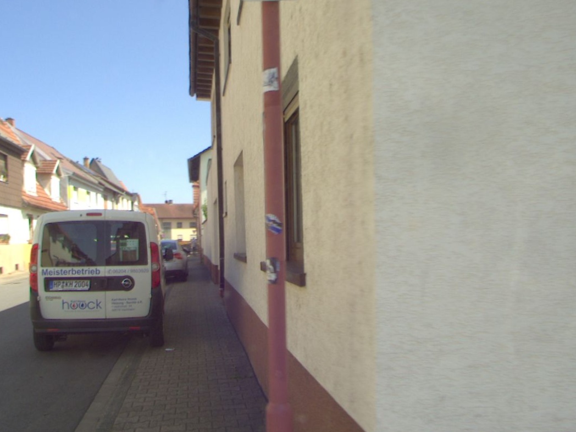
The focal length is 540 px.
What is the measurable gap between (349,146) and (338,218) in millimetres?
350

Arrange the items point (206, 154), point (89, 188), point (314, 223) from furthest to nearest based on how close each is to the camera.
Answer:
1. point (89, 188)
2. point (206, 154)
3. point (314, 223)

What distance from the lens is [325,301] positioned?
2871 millimetres

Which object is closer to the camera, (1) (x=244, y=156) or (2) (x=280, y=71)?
(2) (x=280, y=71)

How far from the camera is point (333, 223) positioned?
276cm

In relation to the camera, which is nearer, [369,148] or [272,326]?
[369,148]

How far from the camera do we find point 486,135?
7.24ft

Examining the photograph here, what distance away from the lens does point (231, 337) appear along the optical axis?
25.1 feet

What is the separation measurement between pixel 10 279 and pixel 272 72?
2156 centimetres

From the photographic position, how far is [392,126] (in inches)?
84.2

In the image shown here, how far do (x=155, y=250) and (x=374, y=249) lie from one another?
5230mm

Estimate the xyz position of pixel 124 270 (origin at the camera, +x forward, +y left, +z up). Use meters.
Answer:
(6.70, 2.10, -0.67)

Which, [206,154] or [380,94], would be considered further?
[206,154]

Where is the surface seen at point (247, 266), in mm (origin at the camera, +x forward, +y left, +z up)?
(6755, 508, -610)

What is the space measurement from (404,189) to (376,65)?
468 millimetres

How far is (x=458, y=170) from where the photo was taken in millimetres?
2168

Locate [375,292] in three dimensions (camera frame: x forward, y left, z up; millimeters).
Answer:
(2159, -333, -289)

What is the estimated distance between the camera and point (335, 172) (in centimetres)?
270

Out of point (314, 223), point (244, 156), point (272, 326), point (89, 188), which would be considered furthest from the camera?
point (89, 188)

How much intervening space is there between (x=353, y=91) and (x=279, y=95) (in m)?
0.35

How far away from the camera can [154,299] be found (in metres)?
6.76

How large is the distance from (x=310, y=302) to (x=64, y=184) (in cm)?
3619

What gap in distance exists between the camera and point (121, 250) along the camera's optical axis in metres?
6.89
